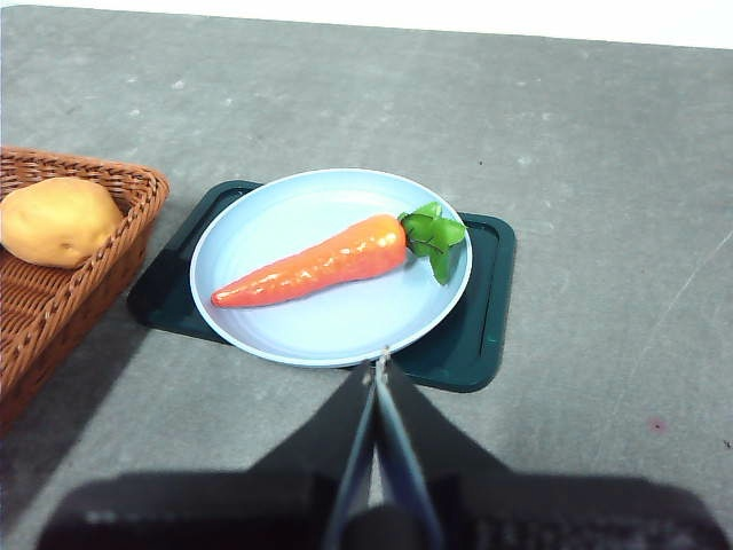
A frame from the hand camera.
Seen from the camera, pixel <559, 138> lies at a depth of 0.503 m.
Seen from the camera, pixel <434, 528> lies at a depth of 0.070 m.
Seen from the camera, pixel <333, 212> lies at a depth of 0.420 m.
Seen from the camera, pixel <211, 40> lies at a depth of 0.687 m.
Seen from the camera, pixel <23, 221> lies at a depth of 0.343 m.
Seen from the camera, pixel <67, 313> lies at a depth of 0.297 m.
